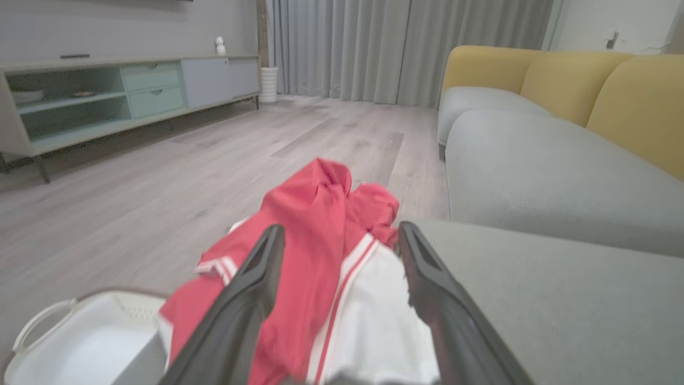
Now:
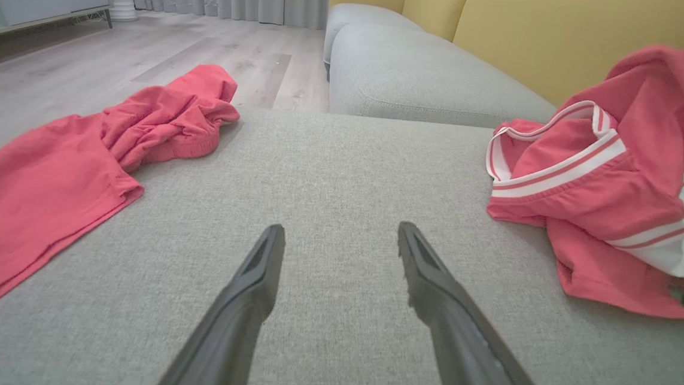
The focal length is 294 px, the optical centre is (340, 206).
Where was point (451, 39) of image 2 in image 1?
[584, 124]
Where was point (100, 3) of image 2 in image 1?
[253, 90]
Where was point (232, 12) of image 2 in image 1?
[352, 95]
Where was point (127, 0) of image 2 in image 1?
[272, 88]
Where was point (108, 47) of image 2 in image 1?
[255, 125]
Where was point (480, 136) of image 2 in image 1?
[672, 279]
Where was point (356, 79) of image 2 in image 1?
[492, 178]
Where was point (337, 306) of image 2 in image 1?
out of view
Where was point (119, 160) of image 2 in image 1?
hidden
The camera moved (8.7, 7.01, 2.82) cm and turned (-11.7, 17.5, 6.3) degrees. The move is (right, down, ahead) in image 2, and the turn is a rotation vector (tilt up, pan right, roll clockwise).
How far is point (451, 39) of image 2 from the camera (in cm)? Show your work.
In image 1: (584, 124)
Lens distortion: too large to triangulate
Depth by eye ~ 155.6 cm
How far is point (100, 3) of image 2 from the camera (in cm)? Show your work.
In image 1: (253, 90)
Lens distortion: too large to triangulate
Depth by eye ~ 215.9 cm
